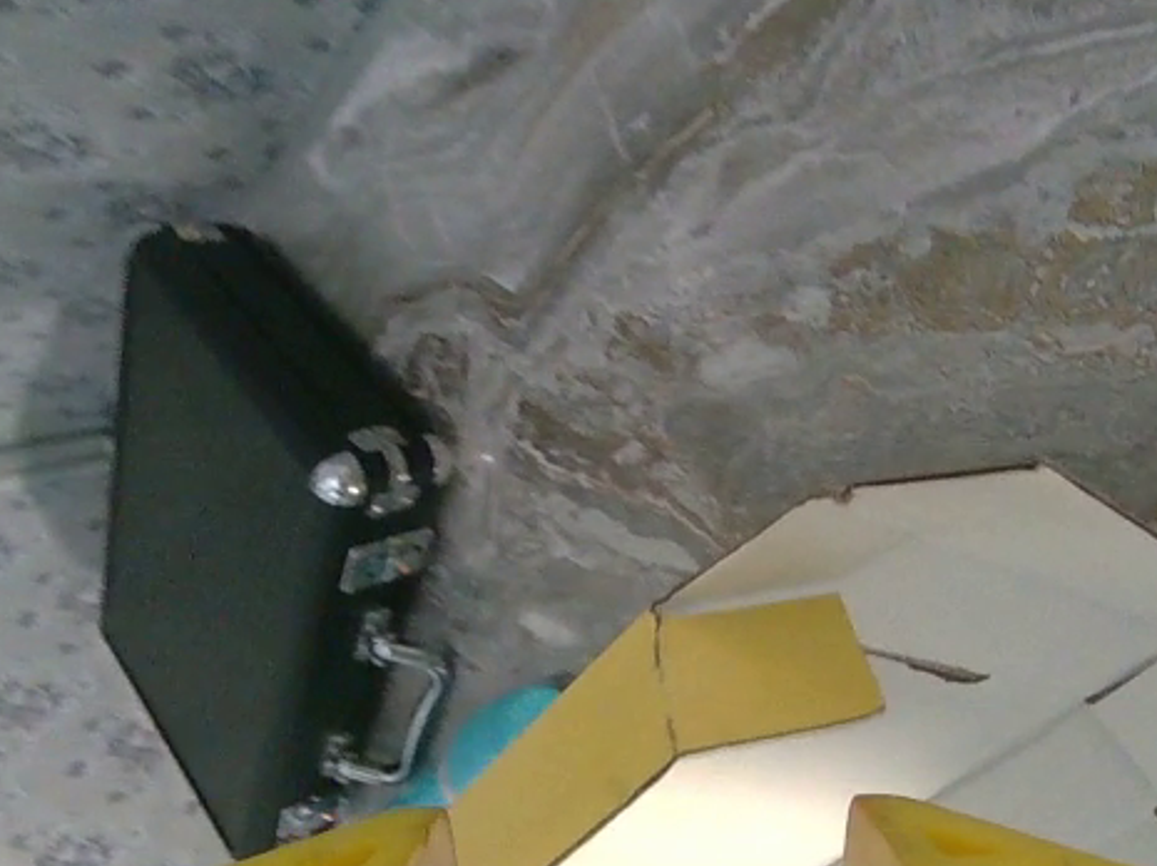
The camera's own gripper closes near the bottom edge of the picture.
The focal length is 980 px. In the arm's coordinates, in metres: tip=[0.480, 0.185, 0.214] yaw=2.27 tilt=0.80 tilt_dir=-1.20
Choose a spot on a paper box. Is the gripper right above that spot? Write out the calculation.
Paper box: pixel (954, 640)
Spot straight below the gripper: (1089, 582)
Offset right in the picture ≈ -0.020 m
Offset up in the picture ≈ -0.013 m
Picture right, in the arm's axes = (cos(yaw), sin(yaw)) = (cos(2.27), sin(2.27)) = (-0.644, 0.765)
Picture up, in the arm's axes = (-sin(yaw), cos(yaw)) = (-0.765, -0.644)
Move = offset right × picture right + offset up × picture up = -0.020 × (-0.644, 0.765) + (-0.013) × (-0.765, -0.644) = (0.023, -0.007) m
Target = tip + move = (0.480, 0.185) + (0.023, -0.007) = (0.503, 0.178) m
Distance to move = √(0.023² + (-0.007)²) = 0.024 m
Lined up (within 0.02 m)? 0.024 ≥ 0.02, so no
